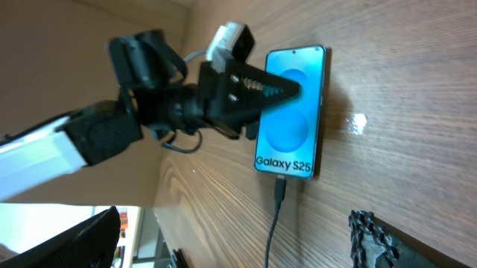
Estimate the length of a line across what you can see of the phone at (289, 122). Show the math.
Physical span: about 14.4 cm
Opposite edges: (283, 174), (298, 48)
Span in pixels = sqrt((298 - 283)^2 + (174 - 48)^2) = 127 px
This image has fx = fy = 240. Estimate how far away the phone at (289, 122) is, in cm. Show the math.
Depth = focal length * physical span / span in pixels = 240 * 14.4 / 127 = 27.2 cm
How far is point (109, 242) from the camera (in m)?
0.087
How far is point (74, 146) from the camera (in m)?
0.245
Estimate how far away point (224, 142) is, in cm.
45.5
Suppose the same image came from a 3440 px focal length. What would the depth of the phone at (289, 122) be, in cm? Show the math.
Depth = focal length * physical span / span in pixels = 3440 * 14.4 / 127 = 390.0 cm
